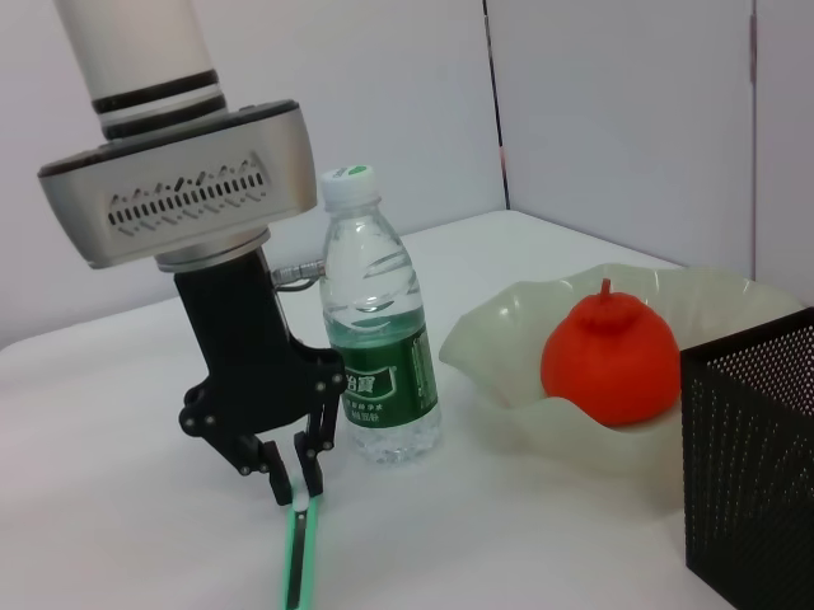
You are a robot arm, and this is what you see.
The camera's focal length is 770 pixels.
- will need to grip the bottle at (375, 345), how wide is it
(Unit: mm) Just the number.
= 59
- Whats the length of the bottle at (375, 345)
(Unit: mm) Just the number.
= 179
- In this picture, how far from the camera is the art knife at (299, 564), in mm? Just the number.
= 399
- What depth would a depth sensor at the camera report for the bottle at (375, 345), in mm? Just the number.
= 441
